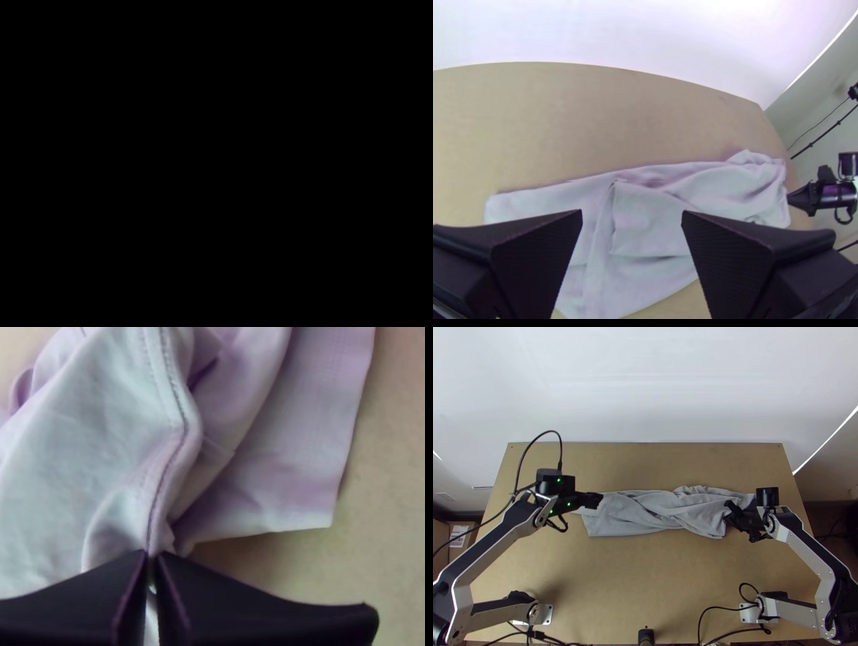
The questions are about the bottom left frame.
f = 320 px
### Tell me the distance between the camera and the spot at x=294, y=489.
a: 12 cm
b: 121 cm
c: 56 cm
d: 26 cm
a

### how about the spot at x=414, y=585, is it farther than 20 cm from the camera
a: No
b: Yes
a

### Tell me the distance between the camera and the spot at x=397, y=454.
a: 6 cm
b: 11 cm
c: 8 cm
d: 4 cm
b

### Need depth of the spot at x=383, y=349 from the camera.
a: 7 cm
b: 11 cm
b

